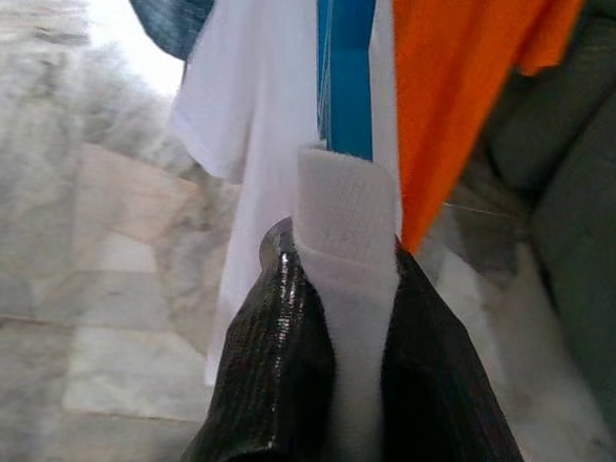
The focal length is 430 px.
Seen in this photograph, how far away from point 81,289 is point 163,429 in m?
0.325

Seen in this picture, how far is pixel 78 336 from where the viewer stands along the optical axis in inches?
30.49

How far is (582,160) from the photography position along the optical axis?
2.864 feet

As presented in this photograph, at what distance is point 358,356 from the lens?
61 mm

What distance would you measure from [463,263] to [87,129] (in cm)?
98.3

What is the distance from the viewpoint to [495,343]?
0.890 metres

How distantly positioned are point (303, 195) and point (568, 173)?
3.336 ft

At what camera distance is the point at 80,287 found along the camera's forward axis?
0.826 metres

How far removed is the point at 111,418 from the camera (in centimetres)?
68.9

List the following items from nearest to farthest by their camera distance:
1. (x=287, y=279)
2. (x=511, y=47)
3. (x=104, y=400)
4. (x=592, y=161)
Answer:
1. (x=287, y=279)
2. (x=511, y=47)
3. (x=104, y=400)
4. (x=592, y=161)

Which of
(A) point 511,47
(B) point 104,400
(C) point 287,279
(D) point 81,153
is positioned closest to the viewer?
(C) point 287,279

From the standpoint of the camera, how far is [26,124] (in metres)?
1.053

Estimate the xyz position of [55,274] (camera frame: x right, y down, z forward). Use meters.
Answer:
(-0.504, 0.087, 0.834)

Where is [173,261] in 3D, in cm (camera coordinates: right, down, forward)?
(-27.9, 6.5, 87.8)

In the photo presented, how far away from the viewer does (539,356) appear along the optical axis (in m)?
0.893

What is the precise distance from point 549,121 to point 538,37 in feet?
1.514

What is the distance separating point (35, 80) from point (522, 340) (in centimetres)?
140.2

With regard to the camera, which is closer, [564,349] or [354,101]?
[354,101]

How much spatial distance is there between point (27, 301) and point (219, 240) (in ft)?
1.256

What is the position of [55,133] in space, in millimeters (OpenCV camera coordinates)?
(-635, -243, 1045)

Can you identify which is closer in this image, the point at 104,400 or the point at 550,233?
the point at 104,400

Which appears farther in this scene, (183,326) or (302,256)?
(183,326)

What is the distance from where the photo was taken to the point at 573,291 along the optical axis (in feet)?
2.862
